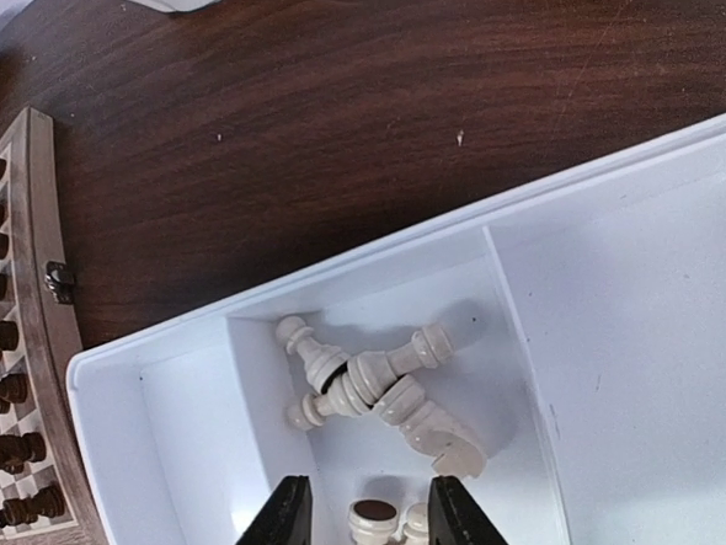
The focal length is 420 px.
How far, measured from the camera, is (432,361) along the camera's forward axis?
127 mm

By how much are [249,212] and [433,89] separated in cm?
8.8

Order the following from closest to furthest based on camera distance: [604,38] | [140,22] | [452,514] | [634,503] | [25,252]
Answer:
[452,514]
[634,503]
[604,38]
[25,252]
[140,22]

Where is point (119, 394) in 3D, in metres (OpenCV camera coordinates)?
(-0.105, 0.052, 0.154)

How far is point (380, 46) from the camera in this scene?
0.16 metres

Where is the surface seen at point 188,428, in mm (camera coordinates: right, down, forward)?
(-74, 66, 158)

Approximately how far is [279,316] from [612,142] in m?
0.13

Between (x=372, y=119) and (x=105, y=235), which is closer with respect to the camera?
(x=372, y=119)

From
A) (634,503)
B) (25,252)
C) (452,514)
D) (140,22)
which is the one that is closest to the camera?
(452,514)

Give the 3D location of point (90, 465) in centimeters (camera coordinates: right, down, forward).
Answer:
(-10.6, 7.5, 12.6)

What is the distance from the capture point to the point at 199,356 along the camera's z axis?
0.525 feet

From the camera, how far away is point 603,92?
0.13 m

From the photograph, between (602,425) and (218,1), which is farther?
(218,1)

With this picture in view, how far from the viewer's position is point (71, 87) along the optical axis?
23.3cm

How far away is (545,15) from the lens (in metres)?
0.14

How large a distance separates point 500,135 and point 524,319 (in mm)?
65

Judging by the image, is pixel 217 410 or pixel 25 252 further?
pixel 25 252

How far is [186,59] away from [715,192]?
0.25m

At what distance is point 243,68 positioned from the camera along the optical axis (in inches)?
7.05

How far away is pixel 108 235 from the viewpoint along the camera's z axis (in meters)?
0.19

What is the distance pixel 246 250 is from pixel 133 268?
0.07m

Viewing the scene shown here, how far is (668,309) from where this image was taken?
110 mm

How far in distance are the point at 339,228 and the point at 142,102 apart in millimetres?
148
